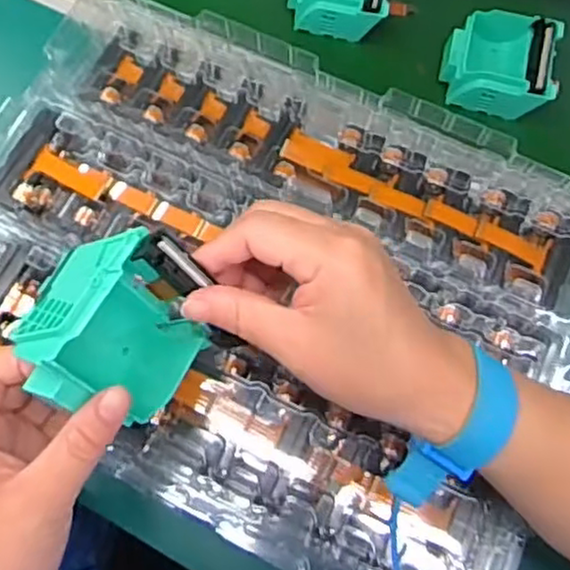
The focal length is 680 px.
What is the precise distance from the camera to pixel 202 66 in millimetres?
456

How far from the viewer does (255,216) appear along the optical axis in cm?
30.0

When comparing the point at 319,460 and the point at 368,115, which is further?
the point at 368,115

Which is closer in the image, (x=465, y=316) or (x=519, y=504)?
(x=519, y=504)

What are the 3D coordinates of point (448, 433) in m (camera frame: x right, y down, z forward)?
(0.070, 0.062, 0.302)

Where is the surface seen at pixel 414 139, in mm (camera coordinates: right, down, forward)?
(83, -93, 432)

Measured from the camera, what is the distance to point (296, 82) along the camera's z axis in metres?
0.446

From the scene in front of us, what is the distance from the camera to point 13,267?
403 millimetres

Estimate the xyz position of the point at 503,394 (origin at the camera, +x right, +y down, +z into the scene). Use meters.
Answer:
(0.098, 0.048, 0.314)

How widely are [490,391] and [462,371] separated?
0.89 inches

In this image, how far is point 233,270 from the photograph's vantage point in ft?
1.078

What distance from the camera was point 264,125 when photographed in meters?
0.454

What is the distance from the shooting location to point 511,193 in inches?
16.99

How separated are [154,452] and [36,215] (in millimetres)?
159

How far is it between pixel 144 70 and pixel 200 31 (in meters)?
0.049

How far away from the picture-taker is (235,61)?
17.72 inches

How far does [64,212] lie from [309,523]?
231 millimetres

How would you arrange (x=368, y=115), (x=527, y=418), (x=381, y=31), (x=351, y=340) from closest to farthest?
(x=351, y=340), (x=527, y=418), (x=368, y=115), (x=381, y=31)

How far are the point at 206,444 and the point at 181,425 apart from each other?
0.059 ft

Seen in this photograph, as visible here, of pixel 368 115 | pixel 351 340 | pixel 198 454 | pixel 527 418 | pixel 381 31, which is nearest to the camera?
pixel 351 340

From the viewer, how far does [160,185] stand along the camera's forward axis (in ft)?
1.421

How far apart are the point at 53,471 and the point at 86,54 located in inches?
11.48

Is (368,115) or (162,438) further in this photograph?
(368,115)
